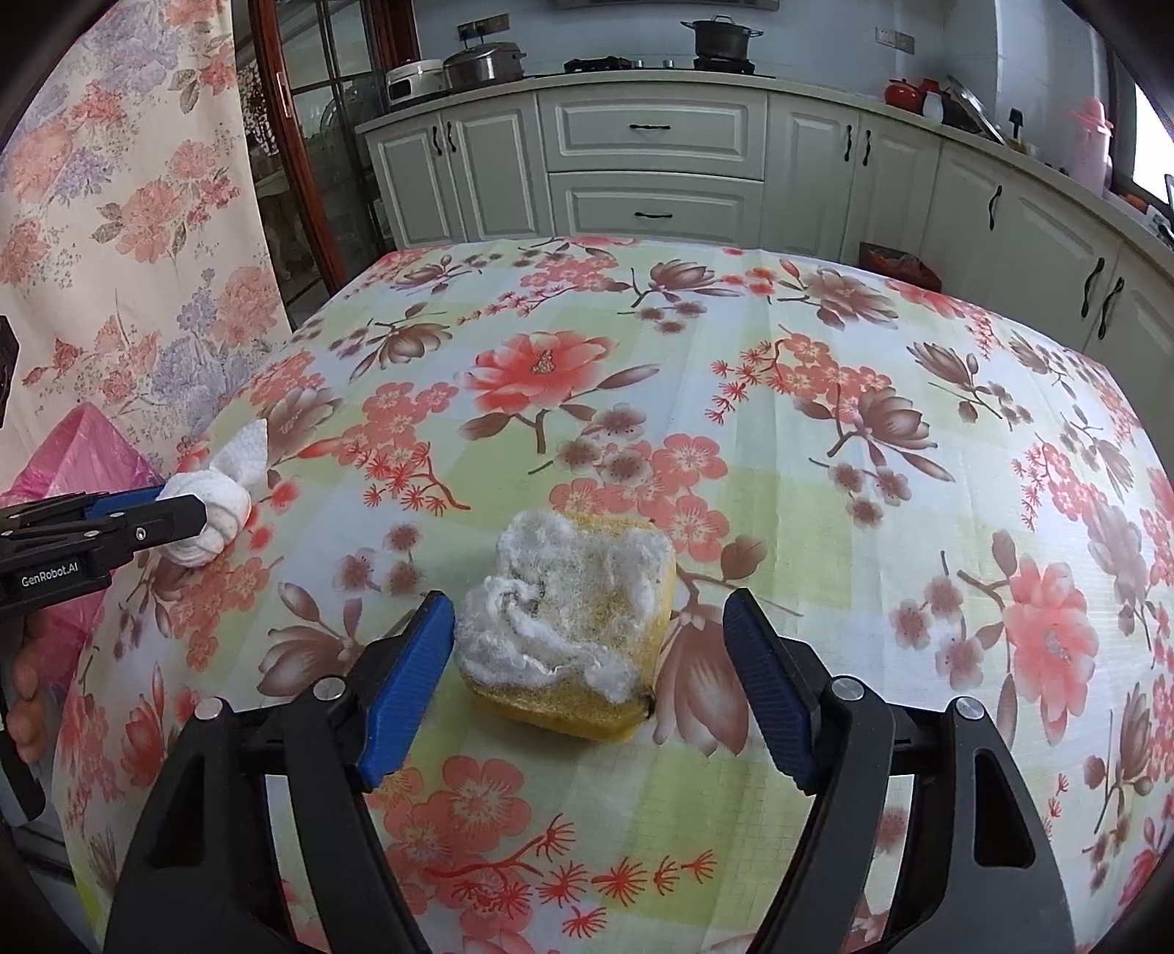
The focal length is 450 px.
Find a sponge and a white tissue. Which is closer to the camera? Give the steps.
Sponge: pixel (560, 637), depth ≈ 11.4 cm
White tissue: pixel (242, 461), depth ≈ 18.5 cm
Compare the depths: 11.4 < 18.5
Closer: sponge
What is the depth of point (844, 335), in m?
0.238
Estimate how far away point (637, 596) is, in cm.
11.9
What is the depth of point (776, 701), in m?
0.077
